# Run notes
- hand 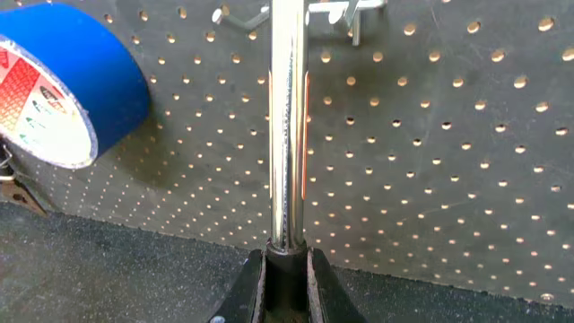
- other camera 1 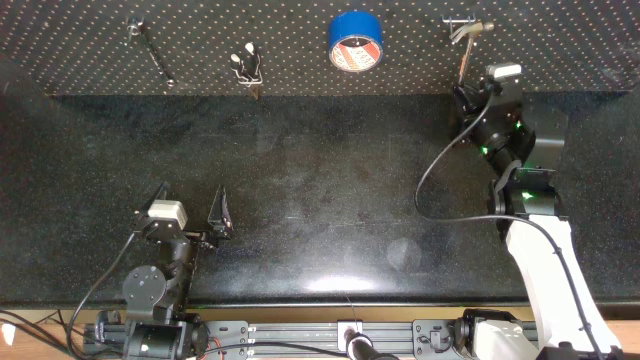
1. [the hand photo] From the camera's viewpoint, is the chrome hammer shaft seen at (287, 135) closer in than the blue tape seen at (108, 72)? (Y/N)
Y
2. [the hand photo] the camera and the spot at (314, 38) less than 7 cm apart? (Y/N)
N
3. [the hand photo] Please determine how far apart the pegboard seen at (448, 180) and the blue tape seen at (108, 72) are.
21.9 cm
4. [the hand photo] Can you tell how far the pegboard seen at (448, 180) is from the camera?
18.5 cm
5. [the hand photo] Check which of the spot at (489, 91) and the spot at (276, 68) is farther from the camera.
The spot at (489, 91)
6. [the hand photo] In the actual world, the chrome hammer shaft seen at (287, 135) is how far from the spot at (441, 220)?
18.3 cm
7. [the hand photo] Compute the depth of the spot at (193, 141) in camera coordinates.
22.7 cm
